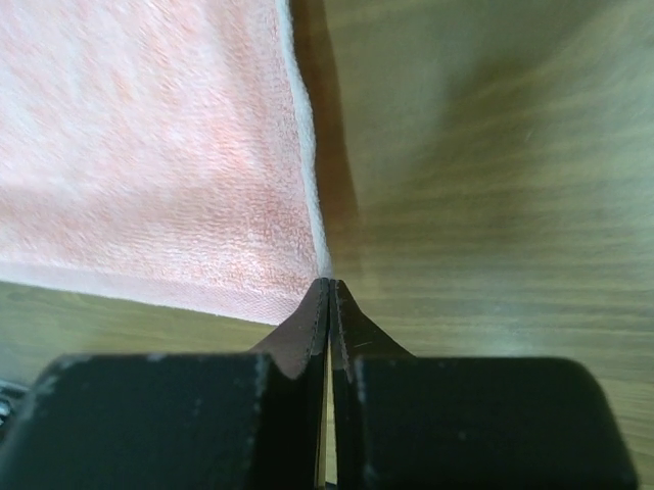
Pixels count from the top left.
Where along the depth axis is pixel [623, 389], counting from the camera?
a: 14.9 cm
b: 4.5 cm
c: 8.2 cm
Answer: a
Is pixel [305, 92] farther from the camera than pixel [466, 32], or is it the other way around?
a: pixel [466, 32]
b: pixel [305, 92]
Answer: b
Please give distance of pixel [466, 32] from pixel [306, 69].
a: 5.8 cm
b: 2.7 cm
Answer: a
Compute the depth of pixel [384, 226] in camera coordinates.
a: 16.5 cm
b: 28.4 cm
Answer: a
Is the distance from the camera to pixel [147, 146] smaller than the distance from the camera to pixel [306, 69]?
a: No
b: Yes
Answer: a
